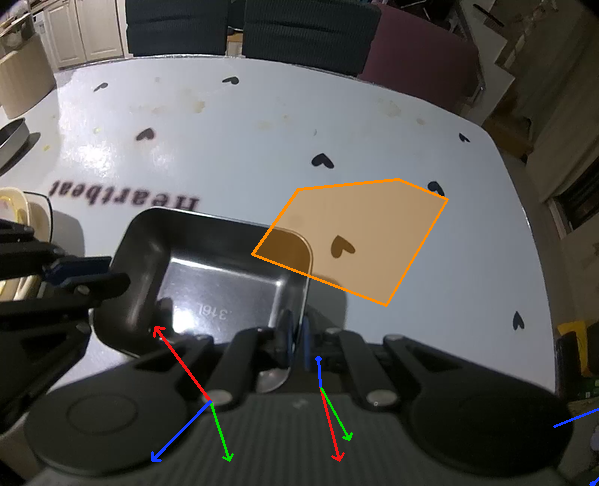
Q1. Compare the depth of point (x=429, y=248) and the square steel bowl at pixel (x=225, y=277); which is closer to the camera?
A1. The square steel bowl at pixel (x=225, y=277) is closer.

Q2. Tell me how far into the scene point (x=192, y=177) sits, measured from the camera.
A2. 26.2 cm or so.

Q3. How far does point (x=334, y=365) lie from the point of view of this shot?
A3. Point (x=334, y=365) sits about 8.8 cm away.

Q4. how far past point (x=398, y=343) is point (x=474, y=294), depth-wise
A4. Depth difference is 18.0 cm.

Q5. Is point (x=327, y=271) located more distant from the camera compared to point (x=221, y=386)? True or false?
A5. True.

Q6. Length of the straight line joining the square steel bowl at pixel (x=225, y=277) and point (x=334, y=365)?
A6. Around 11.9 cm, point to point.

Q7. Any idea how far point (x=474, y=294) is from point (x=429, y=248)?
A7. Just about 7.5 cm.

